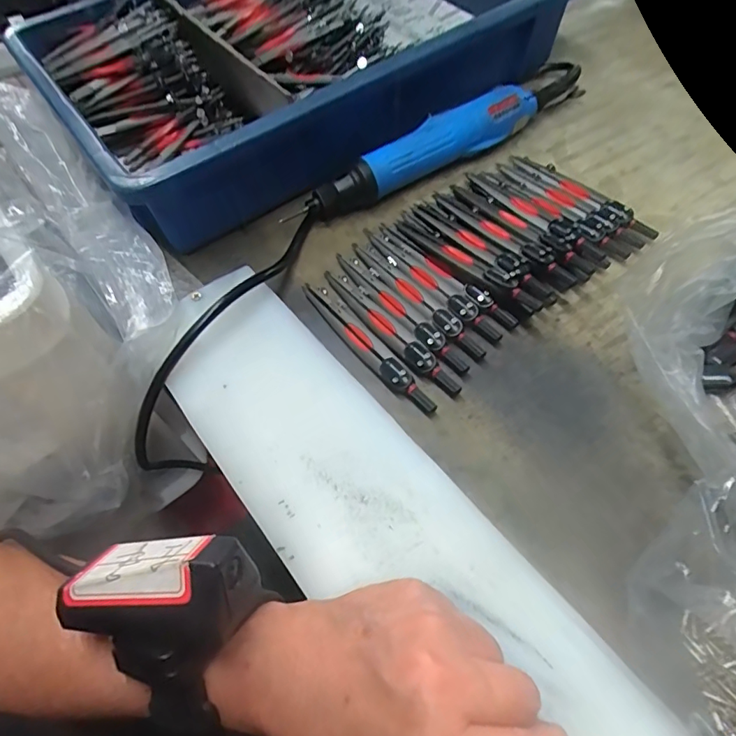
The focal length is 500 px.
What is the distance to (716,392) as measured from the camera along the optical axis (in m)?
0.285

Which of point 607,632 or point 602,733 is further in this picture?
point 607,632

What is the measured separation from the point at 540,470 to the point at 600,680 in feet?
0.328

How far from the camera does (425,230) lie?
1.200ft

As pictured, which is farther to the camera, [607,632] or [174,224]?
[174,224]

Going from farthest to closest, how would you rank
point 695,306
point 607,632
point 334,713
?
1. point 695,306
2. point 607,632
3. point 334,713

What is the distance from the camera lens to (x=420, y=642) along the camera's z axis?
184 mm

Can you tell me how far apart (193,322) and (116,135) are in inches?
10.22

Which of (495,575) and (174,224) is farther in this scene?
(174,224)

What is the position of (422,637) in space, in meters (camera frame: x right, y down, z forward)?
(0.020, 0.101, 0.186)

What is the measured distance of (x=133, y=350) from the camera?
28.4 centimetres

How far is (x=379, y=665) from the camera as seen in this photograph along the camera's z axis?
18.4 centimetres

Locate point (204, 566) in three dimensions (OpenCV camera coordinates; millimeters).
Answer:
(-57, 69, 173)

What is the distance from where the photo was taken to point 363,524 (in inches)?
10.21

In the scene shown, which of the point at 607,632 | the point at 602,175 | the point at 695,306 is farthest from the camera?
the point at 602,175

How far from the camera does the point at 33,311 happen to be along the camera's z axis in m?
0.248

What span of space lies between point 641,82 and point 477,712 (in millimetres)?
526

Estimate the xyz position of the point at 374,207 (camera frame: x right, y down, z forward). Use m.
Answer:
(0.005, -0.127, 0.393)

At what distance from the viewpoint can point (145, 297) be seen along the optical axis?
288 millimetres

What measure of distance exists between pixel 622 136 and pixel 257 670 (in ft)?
1.537

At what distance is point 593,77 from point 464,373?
347mm

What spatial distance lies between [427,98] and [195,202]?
20.6cm

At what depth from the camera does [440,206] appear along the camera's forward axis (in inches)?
14.94
